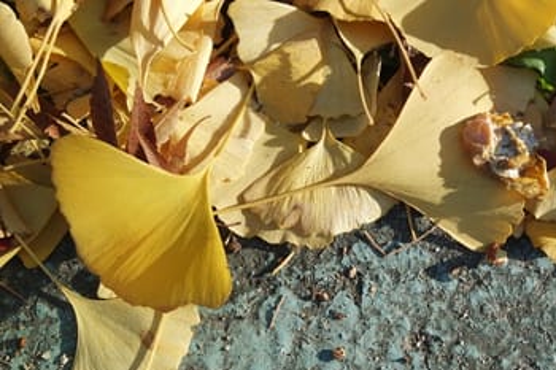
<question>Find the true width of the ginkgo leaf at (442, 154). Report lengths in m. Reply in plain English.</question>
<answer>My estimate is 0.067 meters.</answer>
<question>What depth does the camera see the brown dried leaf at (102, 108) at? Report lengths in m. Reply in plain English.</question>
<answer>It's roughly 0.524 meters from the lens.</answer>
